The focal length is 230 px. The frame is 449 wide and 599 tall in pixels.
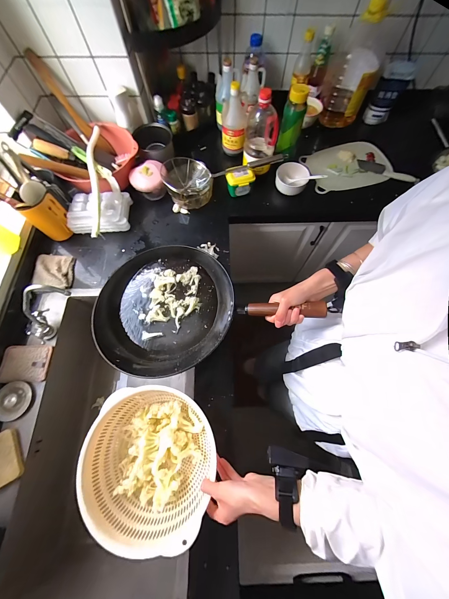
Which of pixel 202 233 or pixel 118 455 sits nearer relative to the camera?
pixel 118 455

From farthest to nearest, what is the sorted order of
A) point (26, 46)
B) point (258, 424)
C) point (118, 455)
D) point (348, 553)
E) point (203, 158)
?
point (258, 424)
point (203, 158)
point (26, 46)
point (118, 455)
point (348, 553)

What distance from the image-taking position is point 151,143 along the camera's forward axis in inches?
32.82

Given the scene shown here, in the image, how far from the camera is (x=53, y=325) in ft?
2.230

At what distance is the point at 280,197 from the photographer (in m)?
0.806

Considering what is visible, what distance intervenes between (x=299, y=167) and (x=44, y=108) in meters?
0.879

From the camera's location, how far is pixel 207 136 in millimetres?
919

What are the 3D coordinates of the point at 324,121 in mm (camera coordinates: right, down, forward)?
(414, -739, 904)

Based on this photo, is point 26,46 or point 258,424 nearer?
point 26,46

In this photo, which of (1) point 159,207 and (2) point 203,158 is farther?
(2) point 203,158

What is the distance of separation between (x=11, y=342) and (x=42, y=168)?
49.8 centimetres

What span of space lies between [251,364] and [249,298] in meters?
0.438

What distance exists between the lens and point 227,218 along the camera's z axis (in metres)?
0.803

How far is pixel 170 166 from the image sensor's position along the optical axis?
754mm

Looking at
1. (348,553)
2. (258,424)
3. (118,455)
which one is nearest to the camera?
(348,553)

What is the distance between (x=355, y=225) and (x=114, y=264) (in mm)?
920

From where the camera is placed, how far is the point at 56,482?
771 mm

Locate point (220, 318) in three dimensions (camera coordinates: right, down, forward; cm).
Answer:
(-0.8, 4.1, 56.9)

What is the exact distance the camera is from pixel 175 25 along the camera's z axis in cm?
59.0

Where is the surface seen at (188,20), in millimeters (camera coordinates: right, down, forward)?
(-97, -763, 583)

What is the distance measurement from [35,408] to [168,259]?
0.494 meters

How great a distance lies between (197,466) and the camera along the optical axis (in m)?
0.542

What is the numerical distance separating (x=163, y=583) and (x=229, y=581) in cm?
16.5
